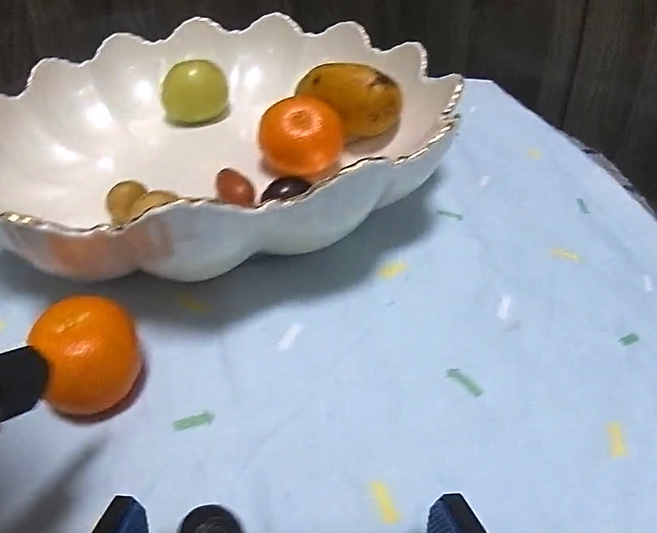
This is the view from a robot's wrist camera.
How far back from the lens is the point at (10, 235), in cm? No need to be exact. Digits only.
15
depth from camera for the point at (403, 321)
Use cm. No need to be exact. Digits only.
20
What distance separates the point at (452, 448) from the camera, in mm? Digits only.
157
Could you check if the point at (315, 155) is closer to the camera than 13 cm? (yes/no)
No.
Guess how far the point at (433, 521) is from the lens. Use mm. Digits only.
106
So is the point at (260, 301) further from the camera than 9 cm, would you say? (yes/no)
Yes.
